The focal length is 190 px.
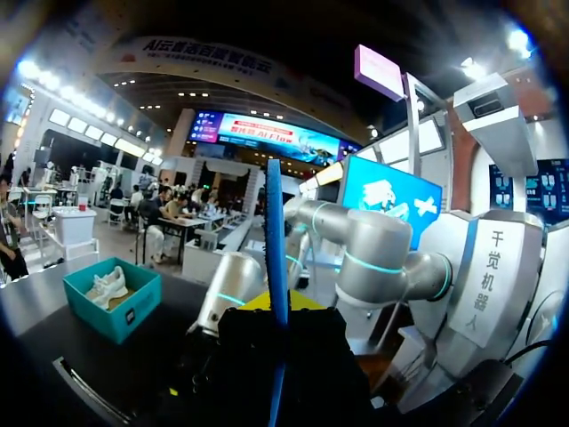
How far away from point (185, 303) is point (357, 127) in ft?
18.51

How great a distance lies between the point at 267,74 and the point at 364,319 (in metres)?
5.71

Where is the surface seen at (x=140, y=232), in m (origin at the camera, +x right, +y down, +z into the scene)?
(-2.388, 0.246, 2.473)

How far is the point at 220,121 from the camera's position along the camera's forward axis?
18.651 feet

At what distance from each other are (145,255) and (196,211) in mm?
1806

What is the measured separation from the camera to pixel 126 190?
4367 mm

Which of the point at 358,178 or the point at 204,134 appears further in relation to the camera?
the point at 204,134

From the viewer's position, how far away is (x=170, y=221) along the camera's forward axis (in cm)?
277.0

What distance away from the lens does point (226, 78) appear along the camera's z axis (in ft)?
12.04

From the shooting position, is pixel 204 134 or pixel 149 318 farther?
pixel 204 134

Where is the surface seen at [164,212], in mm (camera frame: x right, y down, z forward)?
(-2052, -99, 2810)

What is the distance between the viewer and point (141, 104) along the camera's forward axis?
4.60 metres

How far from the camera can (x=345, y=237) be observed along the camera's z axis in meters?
0.36

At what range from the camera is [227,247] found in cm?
308.9

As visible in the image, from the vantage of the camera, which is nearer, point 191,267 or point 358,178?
point 358,178

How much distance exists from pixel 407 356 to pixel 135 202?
570.4cm

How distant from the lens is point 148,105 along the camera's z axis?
4.77 metres
